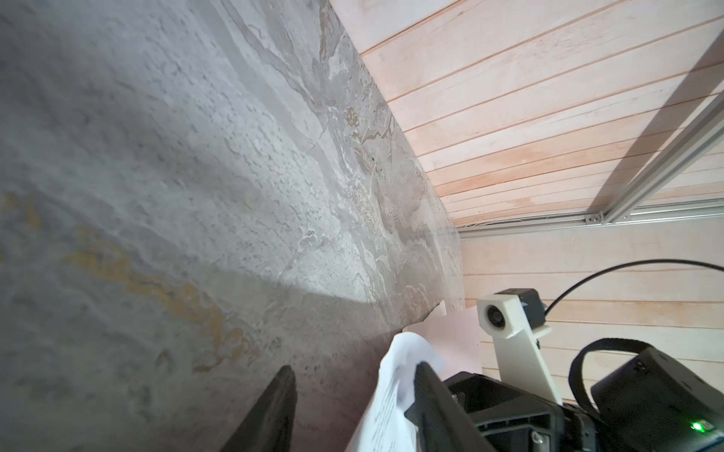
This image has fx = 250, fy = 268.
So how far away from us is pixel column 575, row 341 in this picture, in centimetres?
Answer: 69.1
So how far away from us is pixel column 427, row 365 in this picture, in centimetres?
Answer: 9.0
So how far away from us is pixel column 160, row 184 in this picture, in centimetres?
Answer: 8.5
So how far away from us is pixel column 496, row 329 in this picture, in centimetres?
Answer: 23.1
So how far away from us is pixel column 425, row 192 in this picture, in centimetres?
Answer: 42.6
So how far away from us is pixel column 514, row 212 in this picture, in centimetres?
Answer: 74.6
